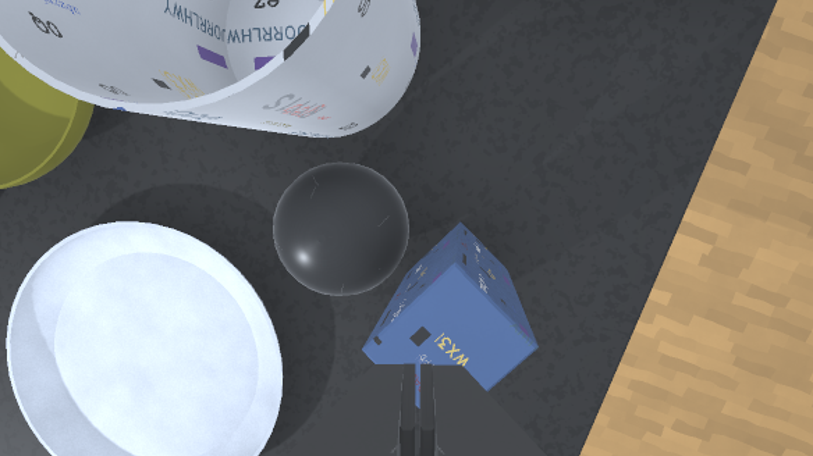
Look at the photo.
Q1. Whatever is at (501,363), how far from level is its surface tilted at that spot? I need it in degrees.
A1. 1 degree

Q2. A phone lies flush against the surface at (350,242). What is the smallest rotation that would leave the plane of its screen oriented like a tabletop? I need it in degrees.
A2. 22 degrees

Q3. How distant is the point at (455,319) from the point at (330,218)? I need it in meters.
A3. 0.067 metres

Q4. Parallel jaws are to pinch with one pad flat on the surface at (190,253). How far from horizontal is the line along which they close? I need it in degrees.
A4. 65 degrees

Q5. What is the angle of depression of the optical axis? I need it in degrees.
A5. 80 degrees

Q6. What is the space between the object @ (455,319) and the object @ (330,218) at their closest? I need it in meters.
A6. 0.006 metres

